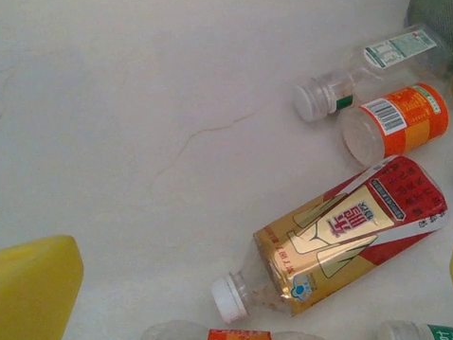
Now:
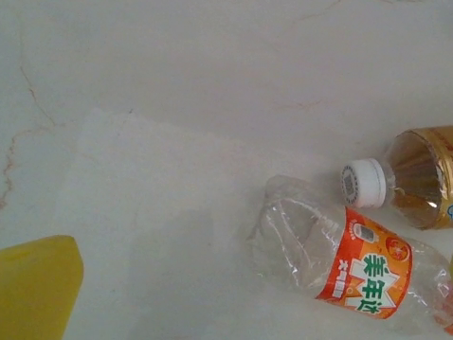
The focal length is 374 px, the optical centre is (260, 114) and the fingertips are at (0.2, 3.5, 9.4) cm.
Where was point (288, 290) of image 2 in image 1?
out of view
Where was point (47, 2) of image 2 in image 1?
out of view
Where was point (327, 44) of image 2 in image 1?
[184, 186]
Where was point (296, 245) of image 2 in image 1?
out of view
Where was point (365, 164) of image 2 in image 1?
[219, 283]
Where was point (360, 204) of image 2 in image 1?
[226, 319]
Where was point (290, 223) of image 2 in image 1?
out of view
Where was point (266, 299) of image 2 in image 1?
out of view
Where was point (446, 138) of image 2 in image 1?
[274, 232]
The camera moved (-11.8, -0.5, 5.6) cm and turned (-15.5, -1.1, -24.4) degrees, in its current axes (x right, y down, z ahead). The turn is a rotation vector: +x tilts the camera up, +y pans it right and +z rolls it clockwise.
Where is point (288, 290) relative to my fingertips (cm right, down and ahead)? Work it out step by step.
Same point in image 1: out of view, so can't triangulate
Estimated depth: about 23.6 cm
Right of the camera = (x - centre x) * depth / focal length = (288 - 260) * 23.6 / 374 = 1.8 cm
Down from the camera = (y - centre y) * depth / focal length = (290 - 114) * 23.6 / 374 = 11.1 cm
Offset = (right, down, depth) - fingertips = (1.8, 11.1, 23.6) - (0.2, 3.5, 9.4) = (1.6, 7.6, 14.2) cm
Between the fingers? no
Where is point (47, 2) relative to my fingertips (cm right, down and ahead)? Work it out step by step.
Same point in image 1: out of view, so can't triangulate
Estimated depth: about 26.4 cm
Right of the camera: about -15.2 cm
Down from the camera: about -8.1 cm
Offset = (right, down, depth) - fingertips = (-15.2, -8.1, 26.4) - (0.2, 3.5, 9.4) = (-15.4, -11.6, 17.0) cm
Between the fingers? no
